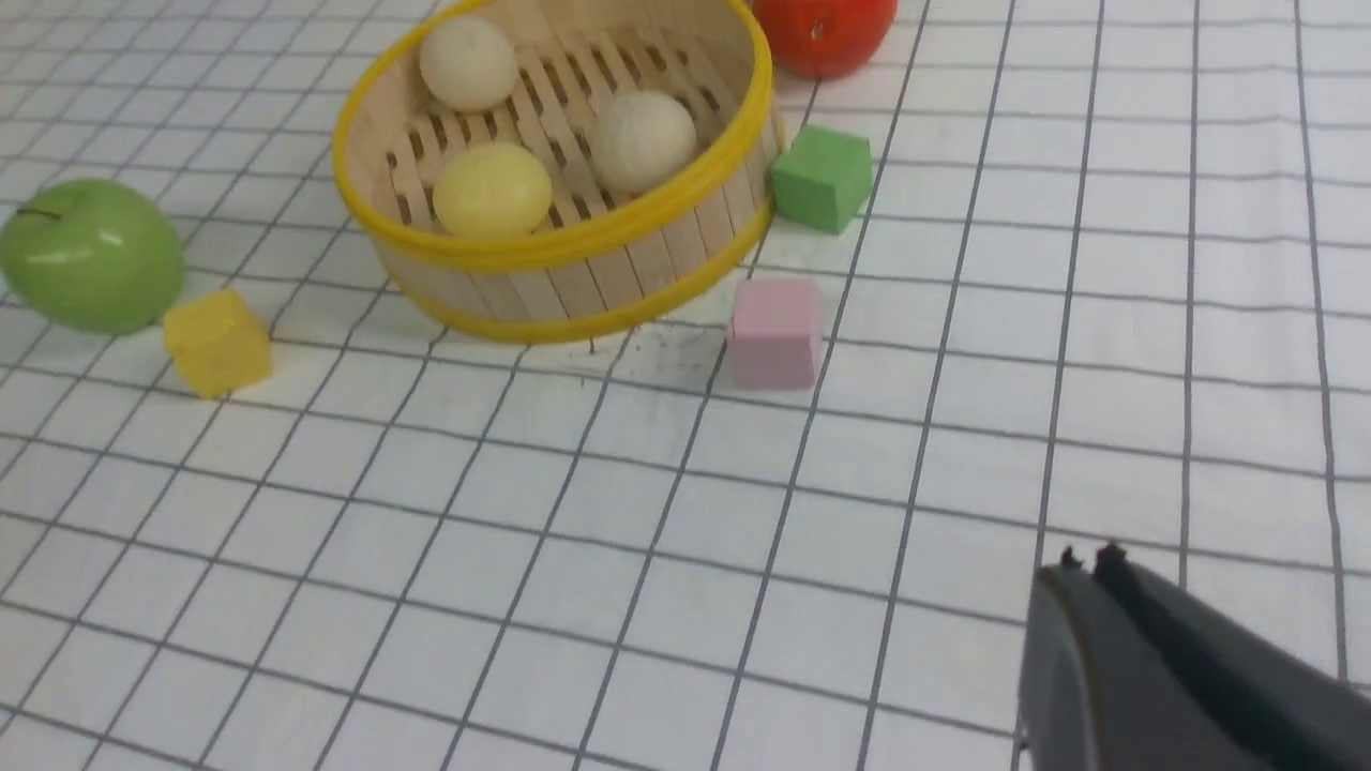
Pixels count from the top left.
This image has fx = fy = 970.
Is pulling the green cube seen at (820,172) to the left in the photo a way to move it away from the green apple?
no
Which of the two gets the smaller horizontal pixel coordinate, the yellow cube seen at (216,341) or the pink cube seen at (773,335)?
the yellow cube
With the origin at the yellow cube seen at (216,341) and x increasing to the right in the image, is the pink cube seen at (773,335)'s x coordinate negative or positive?
positive
If the green cube seen at (820,172) tows the green apple behind it, which way is the pair heading in the image, right or left?
right
